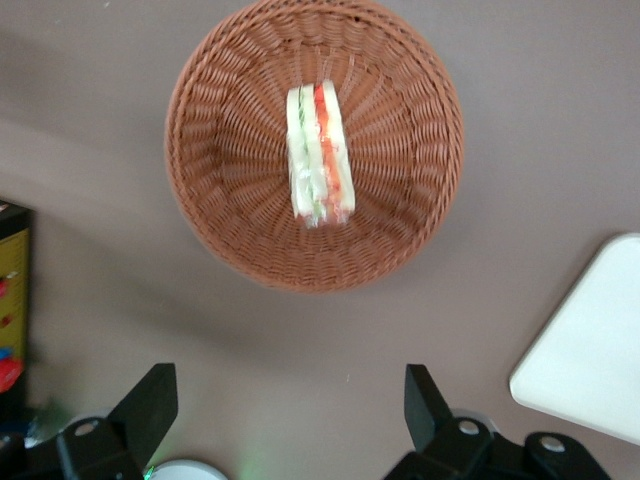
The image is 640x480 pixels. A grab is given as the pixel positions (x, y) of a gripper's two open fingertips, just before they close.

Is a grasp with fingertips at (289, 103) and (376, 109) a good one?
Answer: No

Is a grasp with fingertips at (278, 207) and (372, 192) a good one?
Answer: Yes

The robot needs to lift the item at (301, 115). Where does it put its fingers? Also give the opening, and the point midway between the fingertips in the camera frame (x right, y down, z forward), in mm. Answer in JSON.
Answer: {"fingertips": [[277, 172], [371, 183]], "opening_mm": 85, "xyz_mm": [2, -60, 348]}

